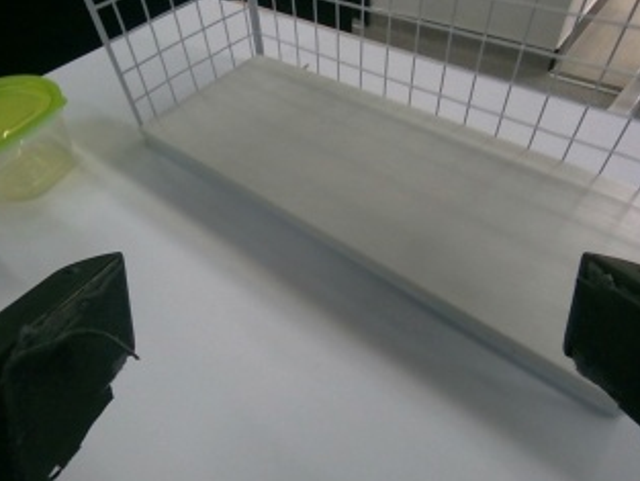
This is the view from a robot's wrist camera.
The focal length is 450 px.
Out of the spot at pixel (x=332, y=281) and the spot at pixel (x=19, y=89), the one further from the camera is the spot at pixel (x=19, y=89).
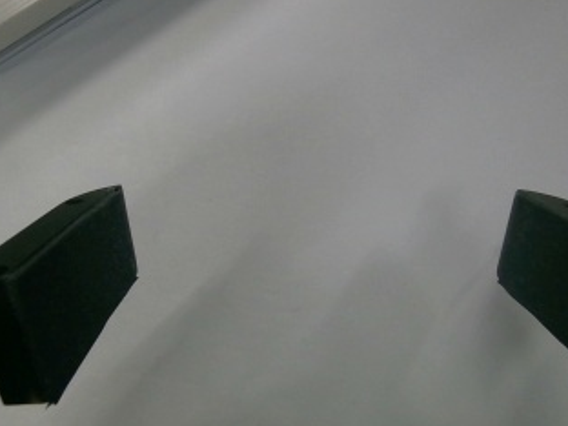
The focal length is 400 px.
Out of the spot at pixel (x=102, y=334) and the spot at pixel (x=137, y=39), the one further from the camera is the spot at pixel (x=137, y=39).
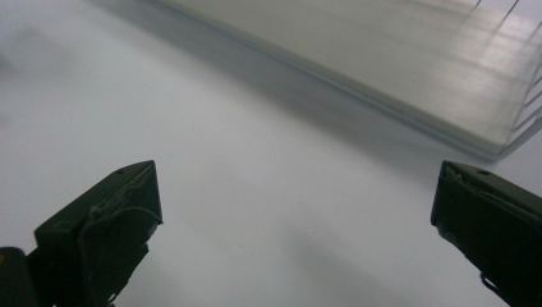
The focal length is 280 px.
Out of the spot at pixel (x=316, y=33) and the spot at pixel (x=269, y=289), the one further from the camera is the spot at pixel (x=316, y=33).
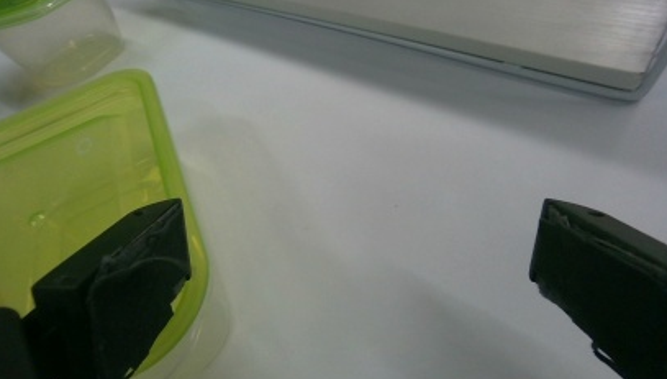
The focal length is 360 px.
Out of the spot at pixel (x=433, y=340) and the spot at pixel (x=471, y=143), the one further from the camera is the spot at pixel (x=471, y=143).
